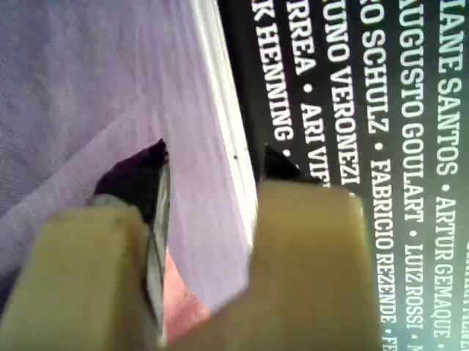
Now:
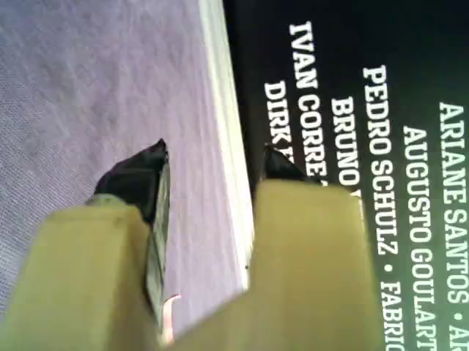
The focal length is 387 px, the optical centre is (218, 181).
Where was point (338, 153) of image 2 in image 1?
[327, 25]
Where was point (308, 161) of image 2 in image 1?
[293, 38]
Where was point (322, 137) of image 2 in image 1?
[309, 7]
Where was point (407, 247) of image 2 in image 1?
[398, 123]
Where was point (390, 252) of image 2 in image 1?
[380, 130]
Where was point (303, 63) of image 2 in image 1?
out of view
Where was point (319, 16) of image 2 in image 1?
out of view
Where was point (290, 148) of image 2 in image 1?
[274, 24]
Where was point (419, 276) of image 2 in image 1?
[409, 151]
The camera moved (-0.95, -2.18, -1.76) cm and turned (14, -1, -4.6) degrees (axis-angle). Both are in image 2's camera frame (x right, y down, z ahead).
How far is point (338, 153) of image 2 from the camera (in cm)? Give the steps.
Same point in image 1: (327, 25)
Lens distortion: small
With the camera's turn undone = (327, 25) rotated by (-14, 1, 4.6) degrees = (335, 135)
Parallax in y = 135 - 153 = -18 px
Pixels from centre = 135 - 181 = -46 px
Depth = (focal length · move down - pixels from centre · move ahead) / parallax = (387 · (-2.18) - (-46) · (-1.76)) / (-18) = (-843.66 - 80.96) / (-18) = -924.62 / (-18) = 51.4 cm
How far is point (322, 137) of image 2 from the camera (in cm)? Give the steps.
Same point in image 1: (309, 7)
Lens distortion: small
With the camera's turn undone = (309, 7) rotated by (-14, 1, 4.6) degrees = (319, 118)
Parallax in y = 118 - 137 = -19 px
Pixels from centre = 118 - 181 = -63 px
Depth = (focal length · move down - pixels from centre · move ahead) / parallax = (387 · (-2.18) - (-63) · (-1.76)) / (-19) = (-843.66 - 110.88) / (-19) = -954.54 / (-19) = 50.2 cm
